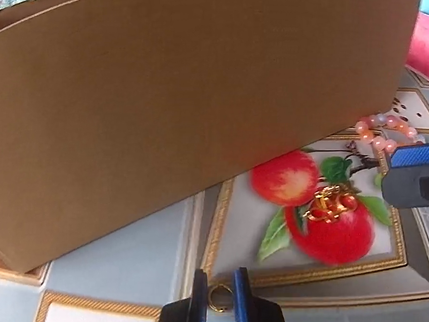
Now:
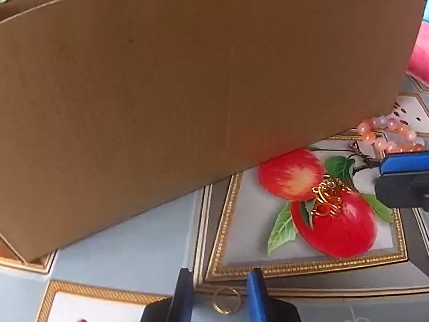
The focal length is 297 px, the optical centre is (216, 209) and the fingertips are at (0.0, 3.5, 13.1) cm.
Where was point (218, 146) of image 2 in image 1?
[209, 152]
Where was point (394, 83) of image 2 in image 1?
[392, 78]
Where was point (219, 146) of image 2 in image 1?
[210, 152]
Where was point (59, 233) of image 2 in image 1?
[52, 245]
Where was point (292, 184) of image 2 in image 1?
[286, 188]
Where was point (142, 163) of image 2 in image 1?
[127, 174]
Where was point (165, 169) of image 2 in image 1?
[152, 179]
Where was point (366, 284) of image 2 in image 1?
[363, 292]
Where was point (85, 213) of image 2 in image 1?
[76, 224]
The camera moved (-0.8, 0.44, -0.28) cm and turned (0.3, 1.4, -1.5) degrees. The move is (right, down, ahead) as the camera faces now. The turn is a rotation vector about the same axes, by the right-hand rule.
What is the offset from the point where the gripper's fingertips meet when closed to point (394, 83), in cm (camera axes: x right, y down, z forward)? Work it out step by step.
In image 1: (392, 78)
Lens distortion: too large to triangulate
Depth ≈ 18.3 cm
Right of the camera ≈ 13.6 cm
Down from the camera ≈ -9.7 cm
Offset = (right, down, depth) − fingertips = (13.6, -9.7, 18.3) − (0.0, 3.5, 13.1) = (13.6, -13.2, 5.2) cm
Would closing now pinch that exact spot? no
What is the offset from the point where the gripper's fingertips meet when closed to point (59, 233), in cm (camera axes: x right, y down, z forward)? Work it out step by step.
In image 1: (52, 245)
Lens distortion: too large to triangulate
Depth ≈ 13.0 cm
Right of the camera ≈ -7.7 cm
Down from the camera ≈ 1.2 cm
Offset = (right, down, depth) − fingertips = (-7.7, 1.2, 13.0) − (0.0, 3.5, 13.1) = (-7.7, -2.3, -0.1) cm
Would closing now pinch that exact spot? no
